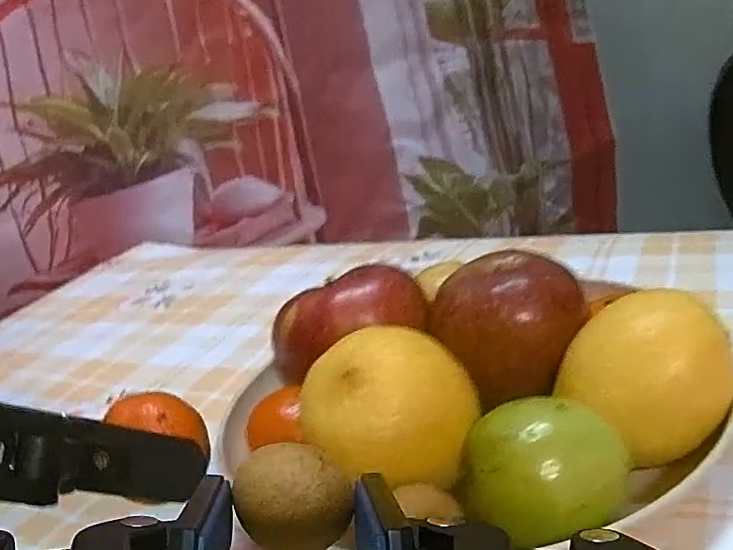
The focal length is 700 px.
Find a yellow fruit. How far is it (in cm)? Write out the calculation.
Location: (390, 404)
Edges: (306, 376), (467, 433)
Span in pixels = sqrt((467 - 306)^2 + (433 - 376)^2) = 171 px
Physical span: about 5.2 cm
Depth = focal length * physical span / span in pixels = 700 * 5.2 / 171 = 21.3 cm
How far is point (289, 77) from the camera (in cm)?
78.5
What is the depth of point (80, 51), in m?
0.684
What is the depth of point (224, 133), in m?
0.772
